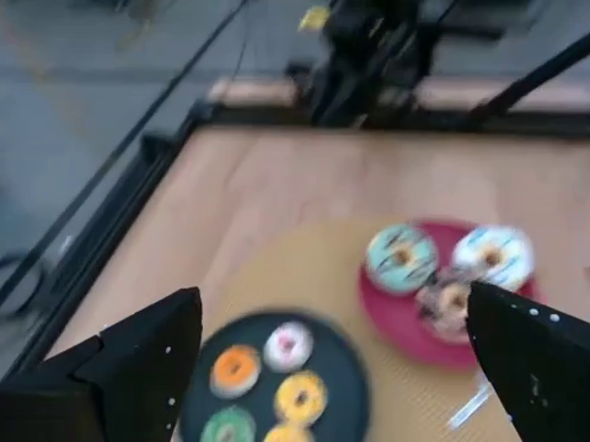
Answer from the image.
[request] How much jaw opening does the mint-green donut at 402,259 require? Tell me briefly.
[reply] Just about 9.0 centimeters.
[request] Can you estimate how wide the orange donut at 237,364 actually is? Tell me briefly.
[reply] Around 5.9 centimeters across.
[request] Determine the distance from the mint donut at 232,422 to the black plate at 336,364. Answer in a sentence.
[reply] My estimate is 12.1 centimeters.
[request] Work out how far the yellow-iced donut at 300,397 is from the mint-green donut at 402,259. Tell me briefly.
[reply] Around 19.5 centimeters.
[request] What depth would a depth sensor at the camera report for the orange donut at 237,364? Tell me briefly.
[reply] Approximately 42.3 centimeters.
